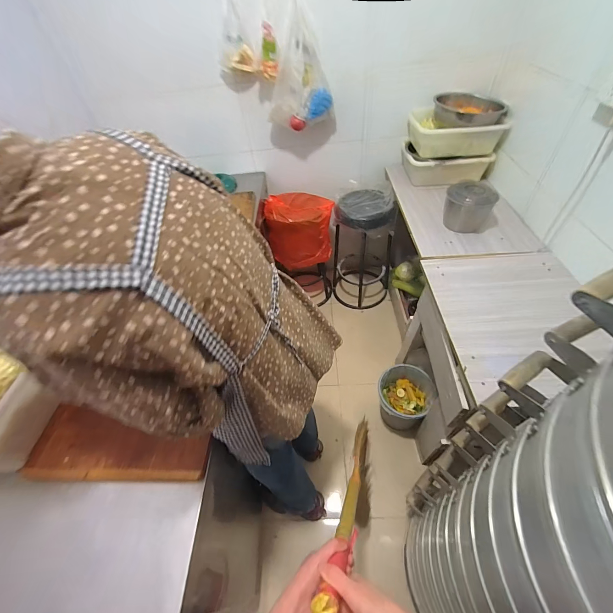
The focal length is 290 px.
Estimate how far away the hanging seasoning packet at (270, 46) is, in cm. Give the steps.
Endpoints: (269, 22), (269, 80)
Actual size: about 25.1 cm
Size in the image = 80 - 22 = 58 px
Distance from the camera = focal length * actual size / size in the image = 290 * 25.1 / 58 = 125.5 cm
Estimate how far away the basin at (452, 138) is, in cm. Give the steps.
Endpoints: (408, 116), (508, 131)
Actual size: about 48.8 cm
Size in the image = sqrt((508 - 408)^2 + (131 - 116)^2) = 101 px
Distance from the camera = focal length * actual size / size in the image = 290 * 48.8 / 101 = 140.1 cm
